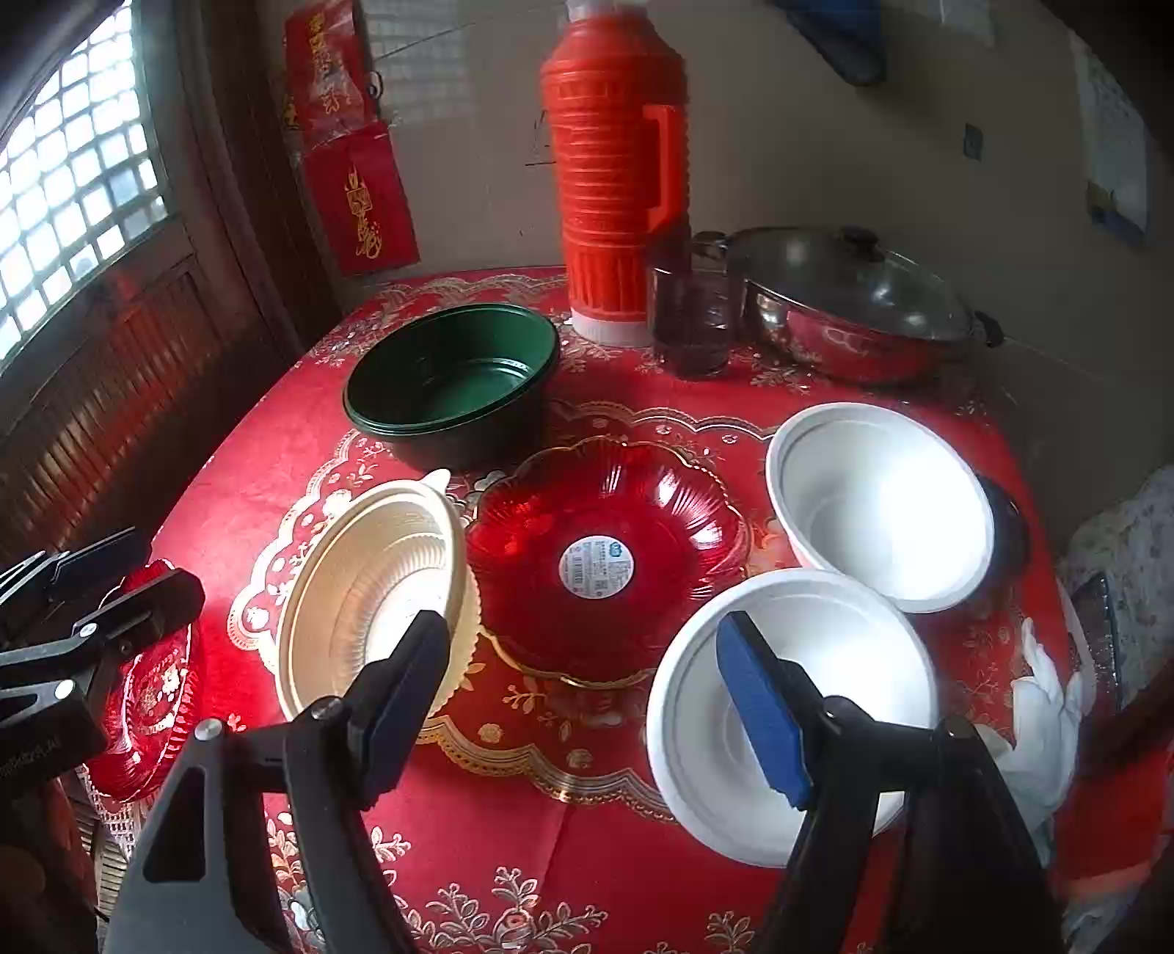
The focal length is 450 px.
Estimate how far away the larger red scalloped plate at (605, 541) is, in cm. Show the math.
True size: about 15.5 cm
Edges: (502, 648), (685, 462)
Apparent size = sqrt((685 - 502)^2 + (648 - 462)^2) = 261 px
Depth = focal length * true size / apparent size = 450 * 15.5 / 261 = 26.7 cm
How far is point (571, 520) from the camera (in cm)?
28.8
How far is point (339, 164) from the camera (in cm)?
48.9
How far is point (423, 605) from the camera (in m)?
0.249
